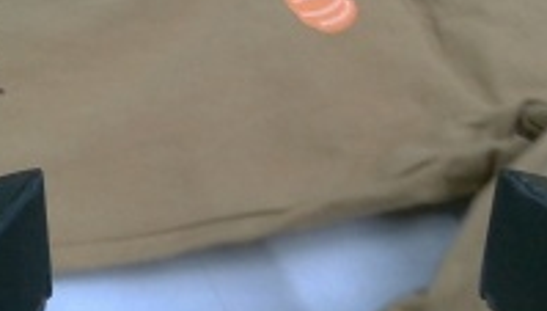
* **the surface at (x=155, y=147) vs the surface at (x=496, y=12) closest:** surface at (x=155, y=147)
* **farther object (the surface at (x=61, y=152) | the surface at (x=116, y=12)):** surface at (x=116, y=12)
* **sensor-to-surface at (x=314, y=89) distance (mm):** 201
